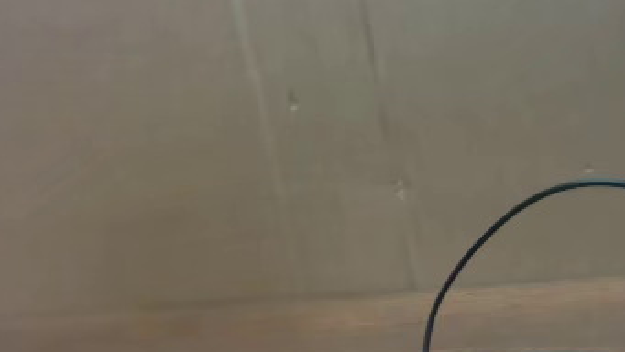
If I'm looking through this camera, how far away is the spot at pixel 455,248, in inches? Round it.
around 25 in

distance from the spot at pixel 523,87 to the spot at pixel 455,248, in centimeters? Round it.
around 18 cm

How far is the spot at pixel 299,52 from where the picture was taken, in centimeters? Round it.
around 65 cm

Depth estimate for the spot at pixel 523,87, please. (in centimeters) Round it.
around 57 cm

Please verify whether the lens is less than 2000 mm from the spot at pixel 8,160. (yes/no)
yes

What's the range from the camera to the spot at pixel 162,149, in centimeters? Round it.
around 74 cm

